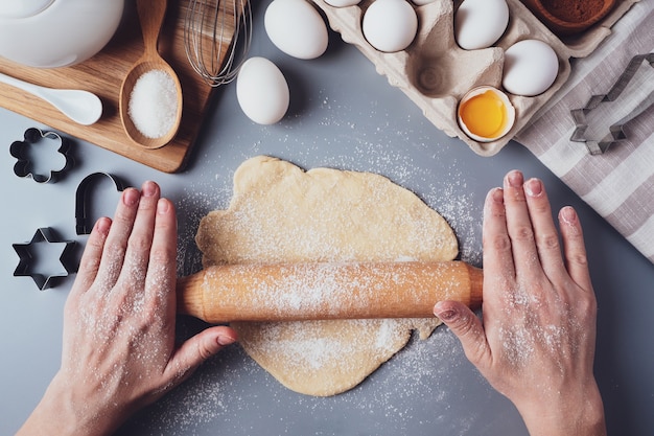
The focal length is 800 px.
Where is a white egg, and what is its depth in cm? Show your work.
Pixel: (262, 91)
Opposite edges: (252, 58), (273, 123)
Size in pixels = √((273 − 252)² + (123 − 58)²) = 68 px
True size ≈ 5.6 cm
Depth = focal length × true size / size in pixels = 800 × 5.6 / 68 = 65.9 cm
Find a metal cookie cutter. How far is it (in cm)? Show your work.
Pixel: (611, 97)
Opposite edges: (586, 146), (653, 53)
Size in pixels = √((653 − 586)² + (146 − 53)²) = 115 px
True size ≈ 9.4 cm
Depth = focal length × true size / size in pixels = 800 × 9.4 / 115 = 65.4 cm
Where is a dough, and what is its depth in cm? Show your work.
Pixel: (323, 235)
Opposite edges: (292, 164), (356, 384)
Size in pixels = √((356 − 292)² + (384 − 164)²) = 229 px
True size ≈ 19.5 cm
Depth = focal length × true size / size in pixels = 800 × 19.5 / 229 = 68.1 cm
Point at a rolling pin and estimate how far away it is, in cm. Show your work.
Pixel: (325, 291)
Opposite edges: (179, 295), (480, 284)
Size in pixels = √((480 − 179)² + (295 − 284)²) = 301 px
True size ≈ 24.2 cm
Depth = focal length × true size / size in pixels = 800 × 24.2 / 301 = 64.3 cm
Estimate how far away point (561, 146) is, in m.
0.675
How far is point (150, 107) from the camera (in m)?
0.661
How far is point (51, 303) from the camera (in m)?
0.701
